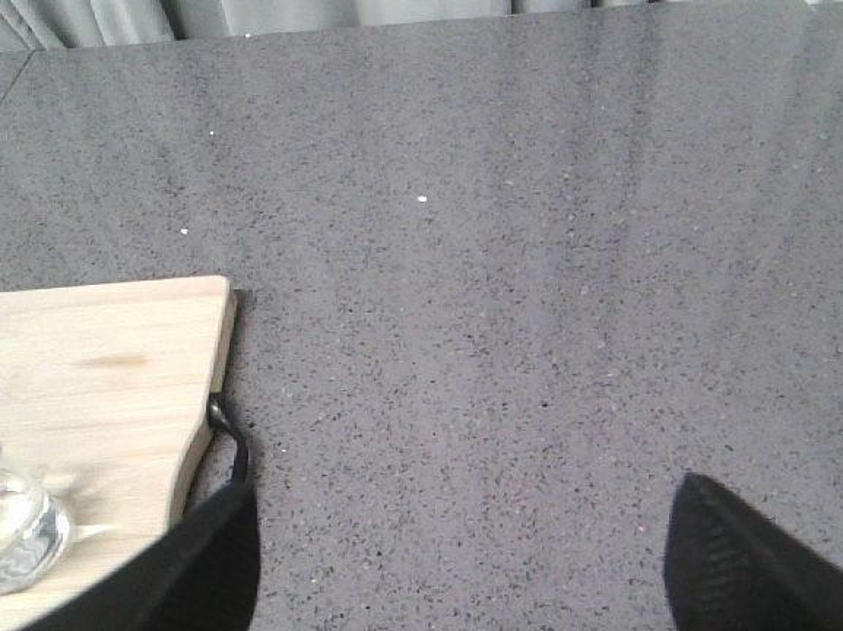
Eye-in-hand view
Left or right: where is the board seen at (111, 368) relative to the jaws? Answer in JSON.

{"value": "left"}

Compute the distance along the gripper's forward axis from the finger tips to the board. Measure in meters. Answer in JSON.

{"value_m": 0.239}

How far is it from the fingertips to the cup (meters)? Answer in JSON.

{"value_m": 0.246}

